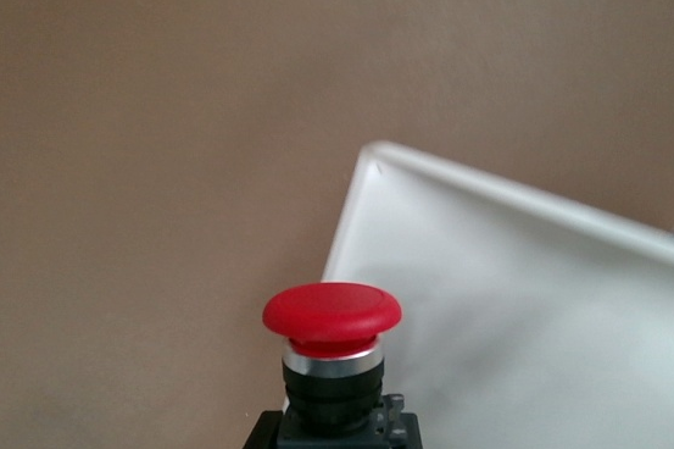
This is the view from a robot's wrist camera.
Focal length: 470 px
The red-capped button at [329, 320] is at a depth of 12.5 centimeters.
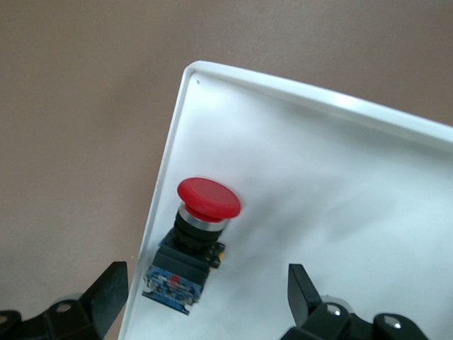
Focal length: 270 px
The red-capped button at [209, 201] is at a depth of 15.2 centimeters.
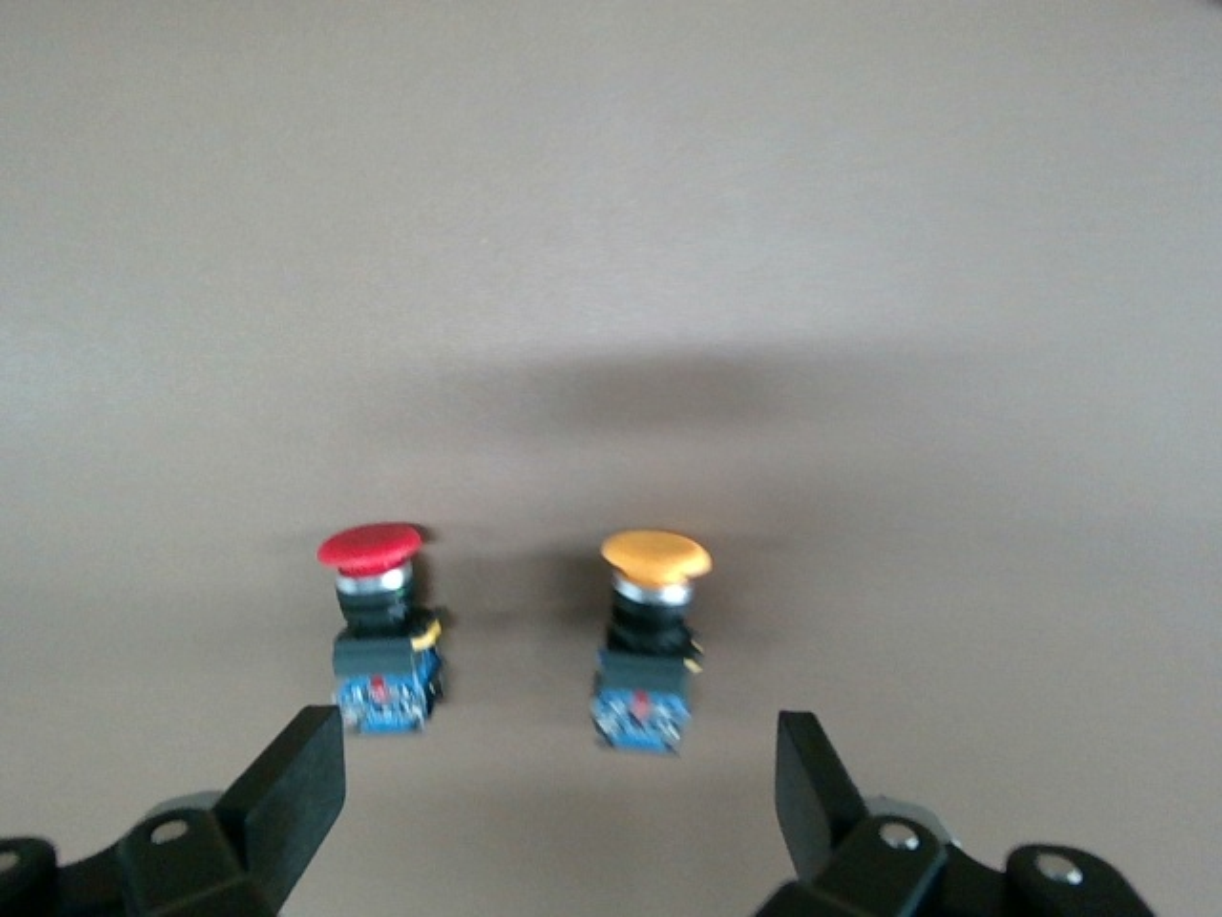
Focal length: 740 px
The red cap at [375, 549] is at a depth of 28.0 centimeters.
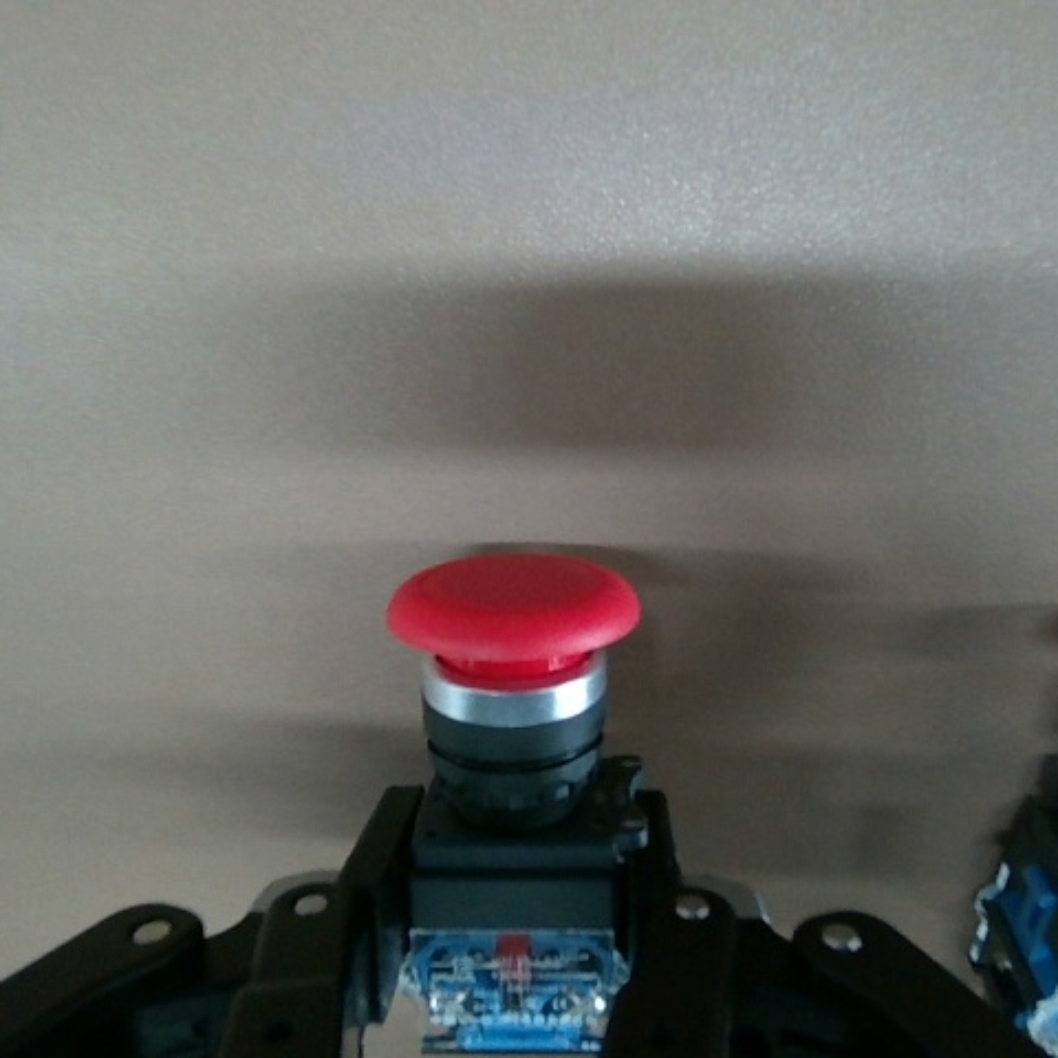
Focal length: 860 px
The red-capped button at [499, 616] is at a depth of 12.7 centimeters.
